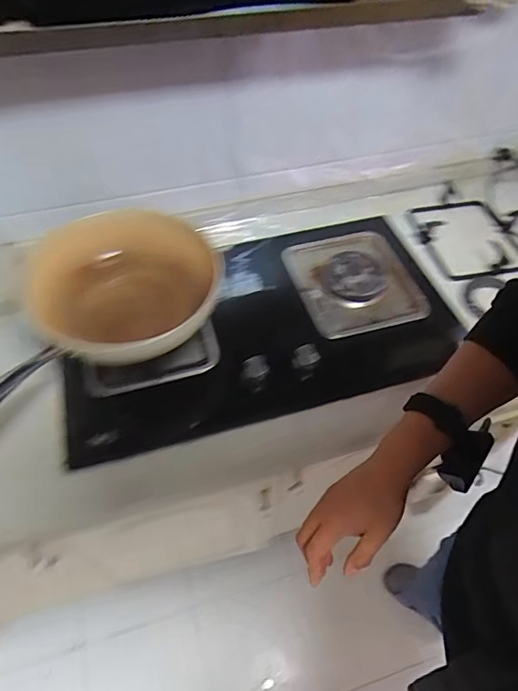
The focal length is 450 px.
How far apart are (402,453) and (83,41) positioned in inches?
25.63

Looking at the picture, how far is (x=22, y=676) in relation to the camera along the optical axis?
1.107 meters

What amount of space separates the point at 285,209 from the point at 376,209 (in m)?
0.234

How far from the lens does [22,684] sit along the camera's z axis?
1099 millimetres

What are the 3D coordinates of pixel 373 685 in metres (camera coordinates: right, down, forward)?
(0.295, 0.871, 1.150)

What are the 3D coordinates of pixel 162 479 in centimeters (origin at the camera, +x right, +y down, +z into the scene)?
(-15.0, 20.8, 69.4)

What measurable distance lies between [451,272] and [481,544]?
679 millimetres

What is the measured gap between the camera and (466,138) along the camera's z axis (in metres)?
1.022

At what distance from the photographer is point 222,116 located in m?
0.809

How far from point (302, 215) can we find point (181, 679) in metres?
1.217

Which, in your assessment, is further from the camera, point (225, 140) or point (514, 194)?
point (514, 194)

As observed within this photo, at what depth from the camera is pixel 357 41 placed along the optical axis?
0.729 meters

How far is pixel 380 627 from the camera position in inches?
48.75

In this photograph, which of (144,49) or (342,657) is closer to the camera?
(144,49)

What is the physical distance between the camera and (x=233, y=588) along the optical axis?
4.190 ft

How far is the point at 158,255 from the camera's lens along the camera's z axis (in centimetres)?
83.4

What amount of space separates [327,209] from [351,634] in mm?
1139

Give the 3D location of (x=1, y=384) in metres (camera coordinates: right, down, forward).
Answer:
(-0.328, 0.050, 0.565)

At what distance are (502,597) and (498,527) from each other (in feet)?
0.196

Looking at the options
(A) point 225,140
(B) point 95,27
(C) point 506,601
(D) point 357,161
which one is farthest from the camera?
(D) point 357,161

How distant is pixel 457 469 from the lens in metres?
0.485

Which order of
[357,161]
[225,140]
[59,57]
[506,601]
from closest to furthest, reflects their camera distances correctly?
[506,601] < [59,57] < [225,140] < [357,161]

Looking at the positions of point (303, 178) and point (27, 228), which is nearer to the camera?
point (27, 228)
